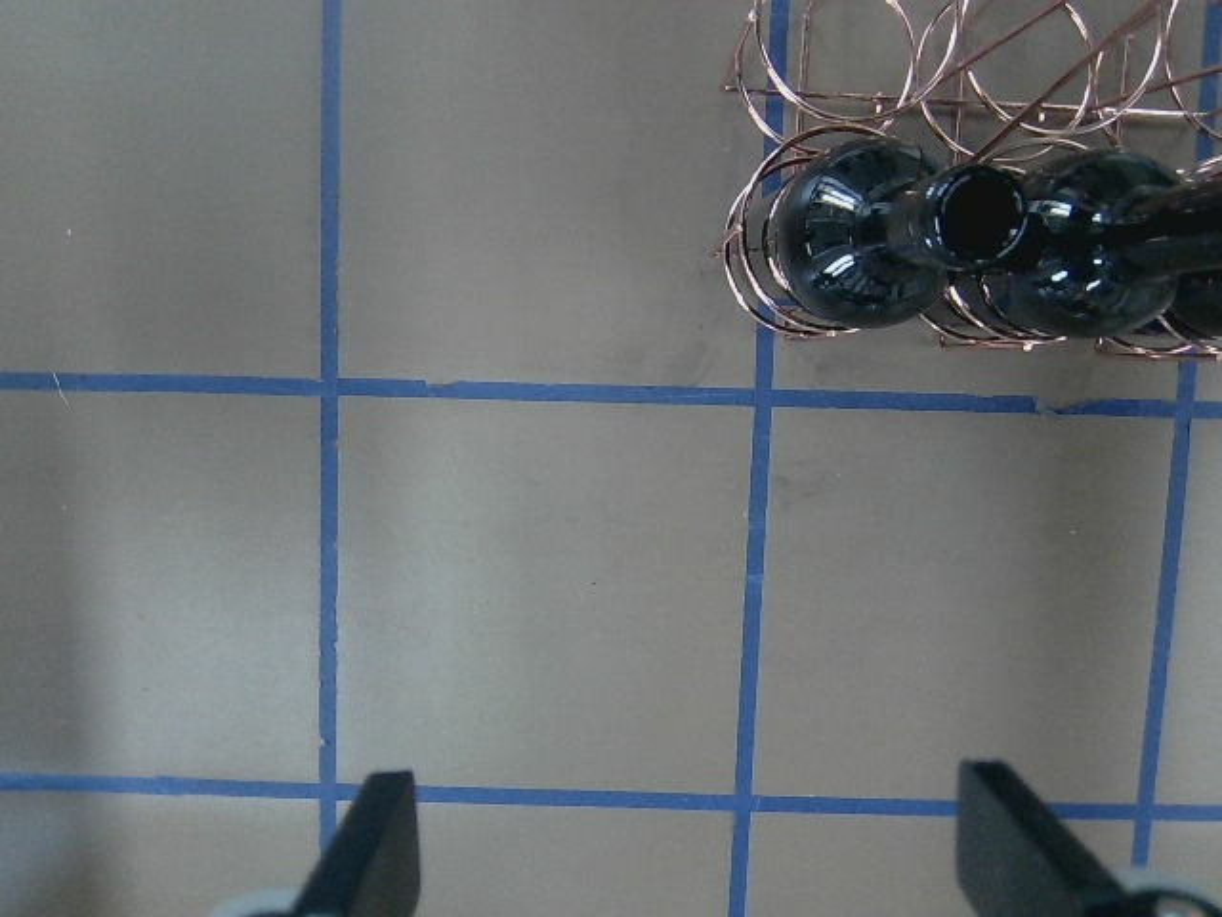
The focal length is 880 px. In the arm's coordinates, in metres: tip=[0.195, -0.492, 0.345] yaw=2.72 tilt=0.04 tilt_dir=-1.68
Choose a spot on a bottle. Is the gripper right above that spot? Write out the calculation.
Bottle: pixel (871, 230)
Going straight down, the gripper lands at: (647, 530)
Offset right in the image ≈ 0.075 m
Offset up in the image ≈ 0.128 m
Image right, in the arm's axes = (cos(yaw), sin(yaw)) = (cos(2.72), sin(2.72)) = (-0.912, 0.409)
Image up, in the arm's axes = (-sin(yaw), cos(yaw)) = (-0.409, -0.912)
Move = offset right · image right + offset up · image up = 0.075 · (-0.912, 0.409) + 0.128 · (-0.409, -0.912) = (-0.121, -0.086) m
New position = tip + move = (0.195, -0.492) + (-0.121, -0.086) = (0.074, -0.578) m
Length of the move = √((-0.121)² + (-0.086)²) = 0.148 m
Lined up (within 0.02 m)? 0.148 ≥ 0.02, so no
